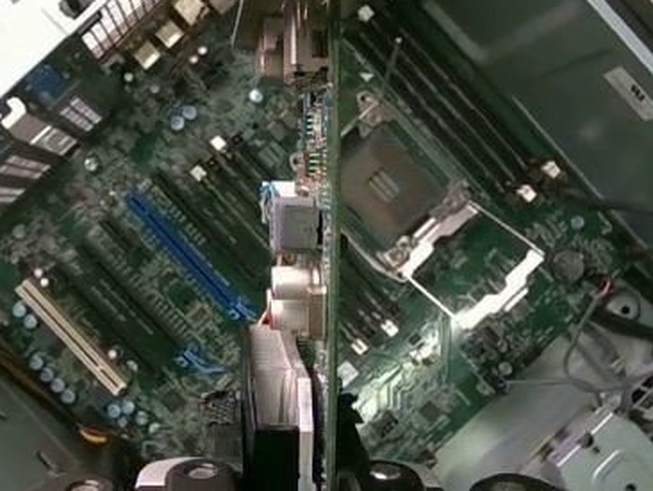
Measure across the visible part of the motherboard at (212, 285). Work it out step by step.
Actual size: about 32.1 cm
Edge pixels: (77, 417), (457, 48)
Apparent size = sqrt((457 - 77)^2 + (417 - 48)^2) = 530 px
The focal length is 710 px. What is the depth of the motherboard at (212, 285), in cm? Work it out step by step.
Distance = focal length * actual size / apparent size = 710 * 32.1 / 530 = 43.0 cm
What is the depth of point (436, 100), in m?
0.427
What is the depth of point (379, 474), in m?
0.111
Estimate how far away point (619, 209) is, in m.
0.385
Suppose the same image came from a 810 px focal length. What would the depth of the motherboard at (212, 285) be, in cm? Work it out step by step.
Distance = focal length * actual size / apparent size = 810 * 32.1 / 530 = 49.1 cm
